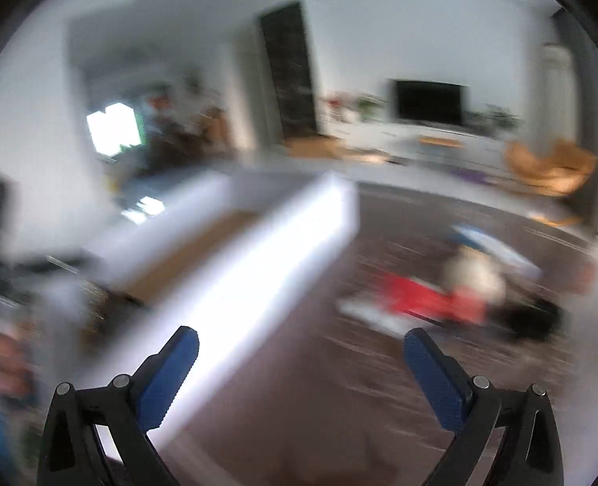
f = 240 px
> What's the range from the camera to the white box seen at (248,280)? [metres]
The range from the camera to the white box seen at (248,280) is 0.260 m.
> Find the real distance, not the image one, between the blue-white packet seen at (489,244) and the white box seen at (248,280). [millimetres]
Measured point to point, the blue-white packet seen at (489,244) and the white box seen at (248,280) are 358 mm apart.
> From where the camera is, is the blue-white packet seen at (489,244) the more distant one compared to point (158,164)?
no
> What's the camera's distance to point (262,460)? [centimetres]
Point (262,460) has a depth from the camera of 14.5 cm.
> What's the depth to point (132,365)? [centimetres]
Point (132,365) lies at roughly 15.0 cm from the camera.
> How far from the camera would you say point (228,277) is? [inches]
From where the picture was taken, point (228,277) is about 9.2 in away.
